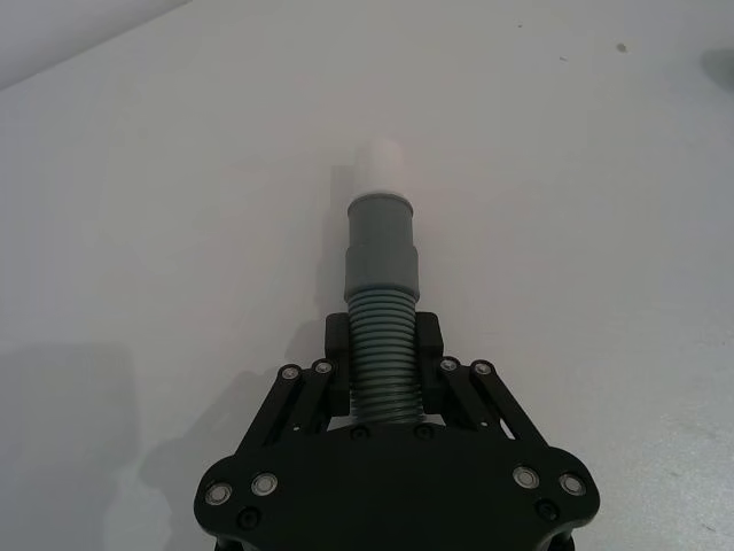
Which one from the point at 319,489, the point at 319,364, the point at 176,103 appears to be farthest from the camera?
the point at 176,103

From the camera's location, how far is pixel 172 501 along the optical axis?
0.478ft

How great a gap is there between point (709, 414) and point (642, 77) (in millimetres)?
176

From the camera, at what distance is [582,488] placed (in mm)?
96

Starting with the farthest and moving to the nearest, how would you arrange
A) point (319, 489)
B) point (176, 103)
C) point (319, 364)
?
point (176, 103), point (319, 364), point (319, 489)

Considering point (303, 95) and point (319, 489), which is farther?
point (303, 95)

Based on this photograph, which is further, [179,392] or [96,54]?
[96,54]

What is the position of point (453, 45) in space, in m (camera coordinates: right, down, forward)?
(0.046, -0.121, 0.235)

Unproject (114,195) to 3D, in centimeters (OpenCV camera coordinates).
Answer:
(-10.2, -3.3, 18.1)

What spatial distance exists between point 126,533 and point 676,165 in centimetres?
27.7

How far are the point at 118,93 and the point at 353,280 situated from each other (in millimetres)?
140

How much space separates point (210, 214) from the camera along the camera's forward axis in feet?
0.605

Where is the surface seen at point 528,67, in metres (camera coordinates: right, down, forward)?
(0.085, -0.110, 0.234)

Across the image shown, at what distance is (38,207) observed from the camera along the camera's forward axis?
177mm

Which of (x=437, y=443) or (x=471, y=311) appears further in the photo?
(x=471, y=311)

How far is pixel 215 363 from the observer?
0.164 m

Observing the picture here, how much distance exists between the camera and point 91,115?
0.639 ft

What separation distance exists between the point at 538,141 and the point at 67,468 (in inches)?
9.15

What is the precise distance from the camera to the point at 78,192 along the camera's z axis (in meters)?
0.180

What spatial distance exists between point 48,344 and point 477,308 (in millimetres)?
158

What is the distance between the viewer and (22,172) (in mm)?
182

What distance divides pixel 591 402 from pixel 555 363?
0.019 metres

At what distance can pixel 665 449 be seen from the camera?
0.544ft
